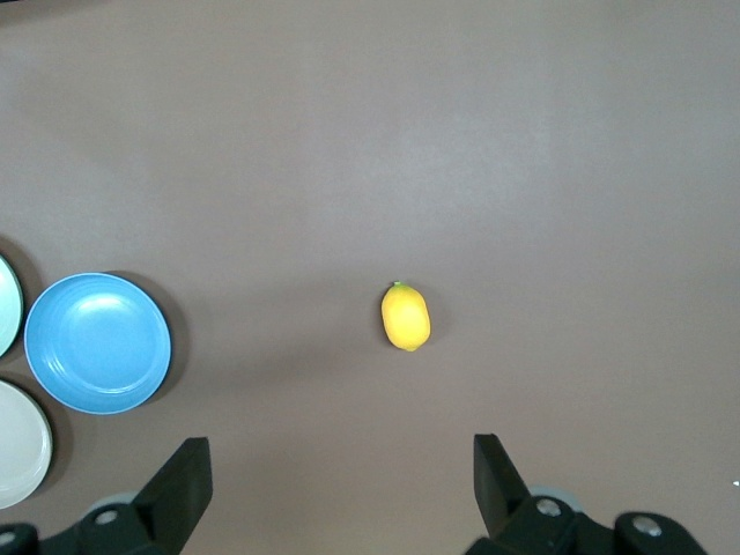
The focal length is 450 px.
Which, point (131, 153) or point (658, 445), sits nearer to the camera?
point (131, 153)

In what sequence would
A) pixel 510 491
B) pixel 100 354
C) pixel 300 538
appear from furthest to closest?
1. pixel 300 538
2. pixel 100 354
3. pixel 510 491

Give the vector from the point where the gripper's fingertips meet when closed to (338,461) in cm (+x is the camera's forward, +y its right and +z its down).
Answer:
(48.1, -3.9, 20.4)

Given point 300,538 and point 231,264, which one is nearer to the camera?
point 231,264

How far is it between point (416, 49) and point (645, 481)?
68.8 cm

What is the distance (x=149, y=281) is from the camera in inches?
24.14

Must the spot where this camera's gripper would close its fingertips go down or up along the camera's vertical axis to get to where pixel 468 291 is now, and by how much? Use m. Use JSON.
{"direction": "up", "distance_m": 0.042}

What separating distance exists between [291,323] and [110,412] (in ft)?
0.92

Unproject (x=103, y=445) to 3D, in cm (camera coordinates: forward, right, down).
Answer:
(64.3, -39.1, 24.1)

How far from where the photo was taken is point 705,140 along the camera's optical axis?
587 mm

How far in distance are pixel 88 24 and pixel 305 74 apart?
28.7 cm

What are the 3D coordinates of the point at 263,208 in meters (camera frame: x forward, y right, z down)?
(0.601, -0.148, -0.095)

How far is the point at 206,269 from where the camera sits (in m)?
0.61

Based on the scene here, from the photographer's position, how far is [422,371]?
628 millimetres

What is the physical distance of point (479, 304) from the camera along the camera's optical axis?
24.23 inches

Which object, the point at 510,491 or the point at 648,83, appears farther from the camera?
the point at 648,83

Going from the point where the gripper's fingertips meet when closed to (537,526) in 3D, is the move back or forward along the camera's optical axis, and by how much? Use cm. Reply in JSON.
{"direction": "back", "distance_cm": 6.6}

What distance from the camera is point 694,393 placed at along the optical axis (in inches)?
24.81

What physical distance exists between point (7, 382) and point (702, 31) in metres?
1.05

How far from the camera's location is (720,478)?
646 mm

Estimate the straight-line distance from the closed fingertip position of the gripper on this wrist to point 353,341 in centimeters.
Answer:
46.0

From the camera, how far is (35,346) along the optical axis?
1.965 ft

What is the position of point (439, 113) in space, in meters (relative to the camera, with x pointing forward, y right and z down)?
(0.585, 0.088, -0.217)

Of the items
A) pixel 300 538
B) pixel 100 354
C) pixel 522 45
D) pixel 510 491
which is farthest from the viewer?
pixel 300 538

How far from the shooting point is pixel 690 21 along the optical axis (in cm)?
56.9

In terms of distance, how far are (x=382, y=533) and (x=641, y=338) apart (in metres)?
0.47

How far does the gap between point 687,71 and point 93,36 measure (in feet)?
2.54
